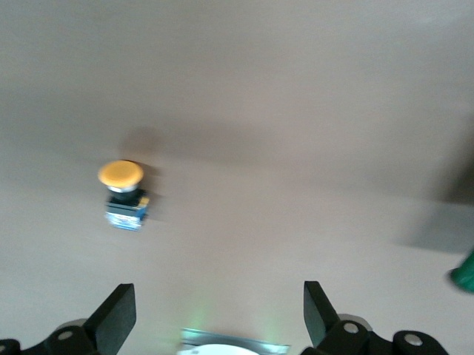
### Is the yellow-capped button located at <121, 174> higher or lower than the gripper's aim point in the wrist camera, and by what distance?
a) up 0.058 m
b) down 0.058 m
a

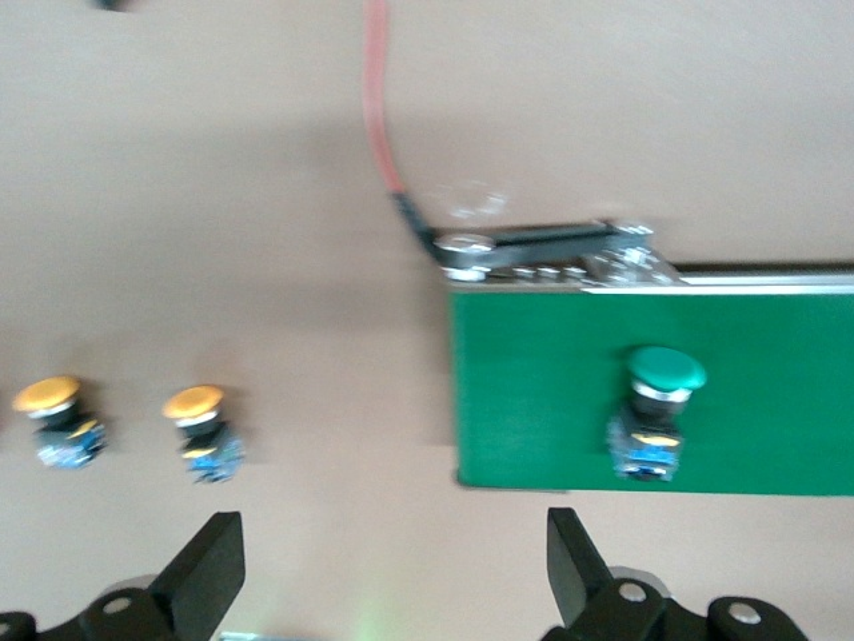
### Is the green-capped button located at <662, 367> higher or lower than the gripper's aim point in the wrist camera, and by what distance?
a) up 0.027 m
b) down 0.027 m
a

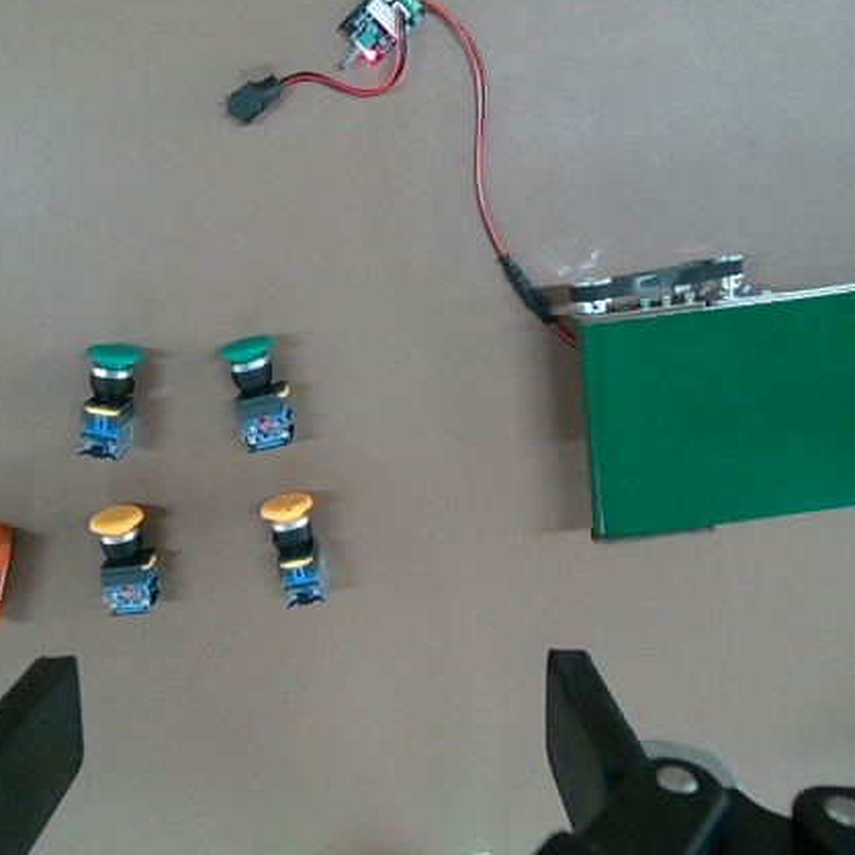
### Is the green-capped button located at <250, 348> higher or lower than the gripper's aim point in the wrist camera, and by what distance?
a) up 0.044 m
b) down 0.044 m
a

